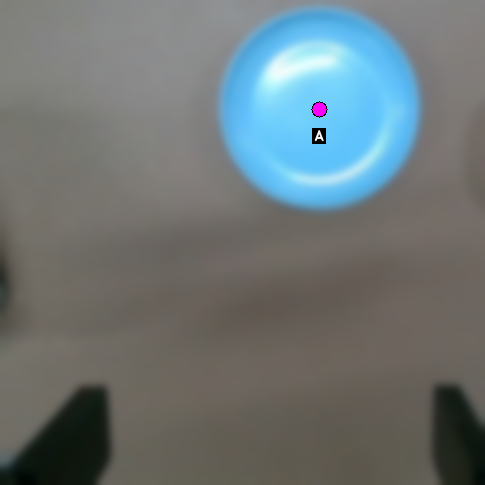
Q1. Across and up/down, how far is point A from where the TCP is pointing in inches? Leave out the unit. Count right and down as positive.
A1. 0.8, -4.2

